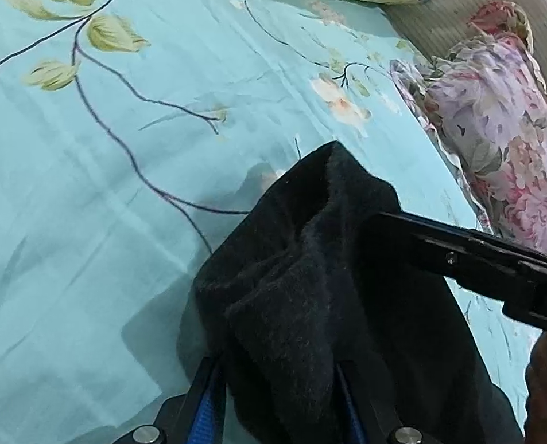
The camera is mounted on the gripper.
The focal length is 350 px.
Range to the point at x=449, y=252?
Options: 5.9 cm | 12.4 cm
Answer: 12.4 cm
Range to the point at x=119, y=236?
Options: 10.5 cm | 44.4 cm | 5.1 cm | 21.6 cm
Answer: 10.5 cm
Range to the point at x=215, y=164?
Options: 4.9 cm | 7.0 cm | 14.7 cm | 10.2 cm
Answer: 14.7 cm
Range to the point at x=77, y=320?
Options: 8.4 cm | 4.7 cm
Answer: 8.4 cm
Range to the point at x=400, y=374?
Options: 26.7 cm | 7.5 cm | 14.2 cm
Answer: 14.2 cm
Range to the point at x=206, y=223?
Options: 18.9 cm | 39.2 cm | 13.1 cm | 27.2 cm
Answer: 13.1 cm
